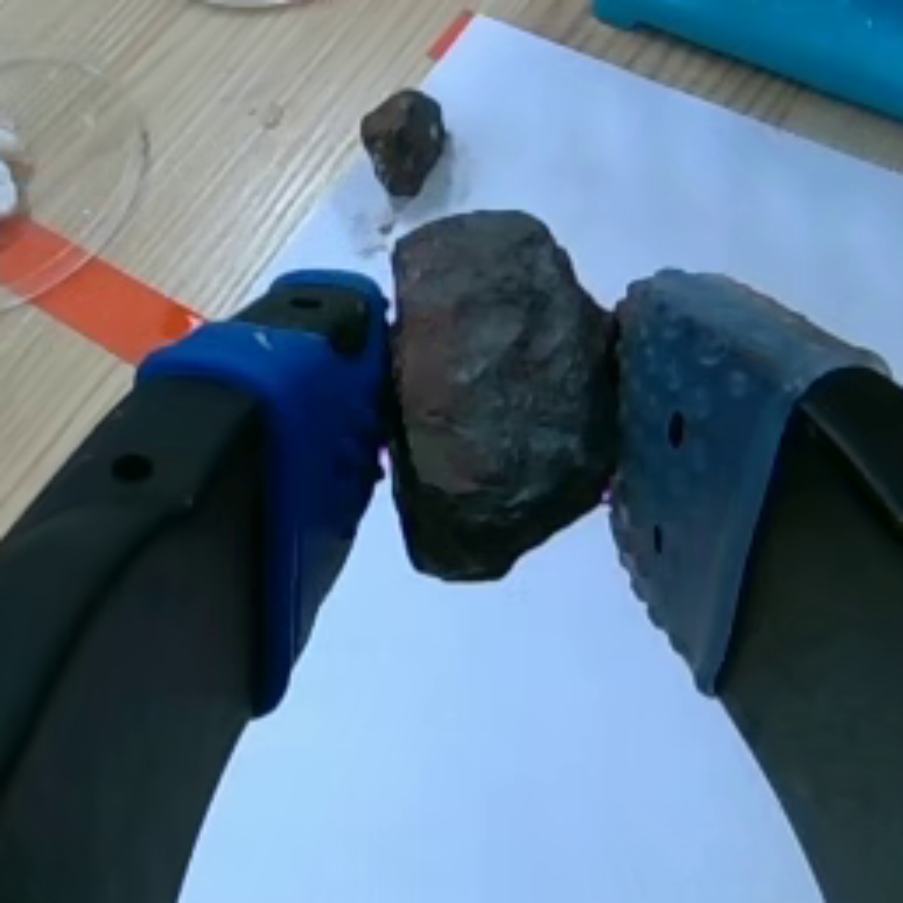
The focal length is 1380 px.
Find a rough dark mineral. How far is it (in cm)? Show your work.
Location: (509, 386)
Edge pixels: (505, 211), (505, 572)
Span in pixels = 572 - 211 = 361 px
True span ≈ 3.7 cm
Depth = focal length * true span / span in pixels = 1380 * 3.7 / 361 = 14.1 cm
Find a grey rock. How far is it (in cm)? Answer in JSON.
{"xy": [407, 138], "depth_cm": 34.1}
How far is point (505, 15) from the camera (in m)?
0.380
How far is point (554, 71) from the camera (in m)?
0.364
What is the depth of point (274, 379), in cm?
11.5
